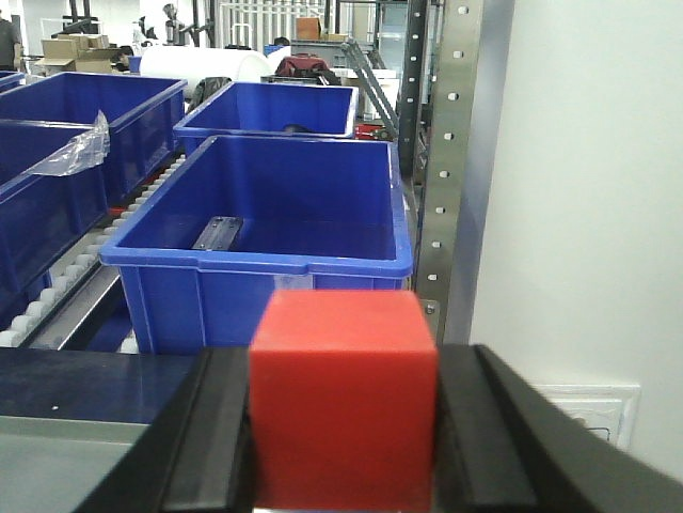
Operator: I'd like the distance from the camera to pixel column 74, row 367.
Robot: 60.2 cm.
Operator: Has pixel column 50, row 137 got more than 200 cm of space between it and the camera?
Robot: No.
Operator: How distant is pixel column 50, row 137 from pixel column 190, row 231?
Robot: 41.1 cm.
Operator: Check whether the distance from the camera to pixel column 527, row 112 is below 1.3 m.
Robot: Yes.
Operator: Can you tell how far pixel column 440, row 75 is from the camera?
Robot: 64.7 cm.
